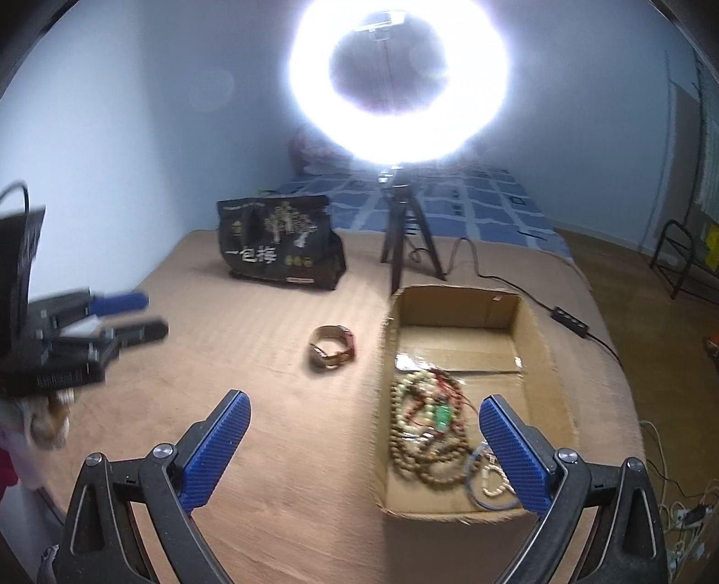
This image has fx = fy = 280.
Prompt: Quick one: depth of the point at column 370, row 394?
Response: 29.8 cm

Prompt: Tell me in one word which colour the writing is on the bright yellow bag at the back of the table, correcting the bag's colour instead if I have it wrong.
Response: Black

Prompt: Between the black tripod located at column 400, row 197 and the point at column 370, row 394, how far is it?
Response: 26.4 cm

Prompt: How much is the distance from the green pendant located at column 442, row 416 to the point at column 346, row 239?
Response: 43.6 cm

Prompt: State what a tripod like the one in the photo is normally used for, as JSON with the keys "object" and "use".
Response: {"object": "tripod", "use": "holding a light or camera steady"}

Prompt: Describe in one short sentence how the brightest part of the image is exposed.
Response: The lit ring light is overexposed, glaring as a solid white ring.

